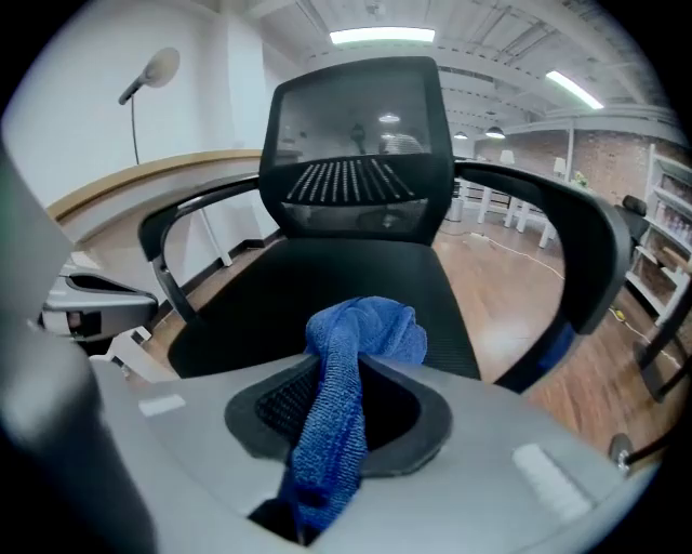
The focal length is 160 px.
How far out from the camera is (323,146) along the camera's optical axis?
348 millimetres

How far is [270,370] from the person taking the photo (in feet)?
0.241

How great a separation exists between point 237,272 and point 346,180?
1.316 meters

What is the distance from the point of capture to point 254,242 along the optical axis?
1595 mm

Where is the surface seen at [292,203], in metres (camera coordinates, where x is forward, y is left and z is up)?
(0.423, 0.137, 0.194)

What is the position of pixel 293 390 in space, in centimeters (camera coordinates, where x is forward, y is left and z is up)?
(7.1, 2.4, -5.9)

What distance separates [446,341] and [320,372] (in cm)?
18.8

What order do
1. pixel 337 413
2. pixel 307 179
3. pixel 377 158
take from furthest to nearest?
pixel 307 179 > pixel 377 158 > pixel 337 413

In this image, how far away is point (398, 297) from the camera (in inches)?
10.72

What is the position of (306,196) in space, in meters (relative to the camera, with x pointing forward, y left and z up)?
(0.405, 0.094, 0.205)

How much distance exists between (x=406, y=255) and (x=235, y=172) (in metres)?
0.580

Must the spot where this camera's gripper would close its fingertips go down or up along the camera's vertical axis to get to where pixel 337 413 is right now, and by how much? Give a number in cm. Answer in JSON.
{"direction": "down", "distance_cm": 2.0}

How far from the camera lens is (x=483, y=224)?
73.55 inches

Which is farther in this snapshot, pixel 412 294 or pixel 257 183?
pixel 257 183

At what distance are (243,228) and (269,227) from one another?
273 millimetres

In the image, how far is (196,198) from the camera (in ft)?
0.814

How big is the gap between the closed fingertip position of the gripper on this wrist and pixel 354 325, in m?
0.024

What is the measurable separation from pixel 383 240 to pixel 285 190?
29.9 cm

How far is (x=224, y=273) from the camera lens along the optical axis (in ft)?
4.182

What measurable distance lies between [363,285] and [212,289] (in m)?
1.334

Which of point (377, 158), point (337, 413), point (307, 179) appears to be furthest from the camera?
point (307, 179)

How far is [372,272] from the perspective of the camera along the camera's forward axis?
337 millimetres

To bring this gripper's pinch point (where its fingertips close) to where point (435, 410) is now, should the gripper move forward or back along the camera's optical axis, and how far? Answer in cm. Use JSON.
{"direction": "back", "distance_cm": 6.3}

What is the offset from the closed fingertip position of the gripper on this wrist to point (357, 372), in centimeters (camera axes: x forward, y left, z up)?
(-2.0, -1.6, -0.5)

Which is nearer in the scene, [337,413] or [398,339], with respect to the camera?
[337,413]

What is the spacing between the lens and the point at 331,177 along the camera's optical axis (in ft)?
1.224
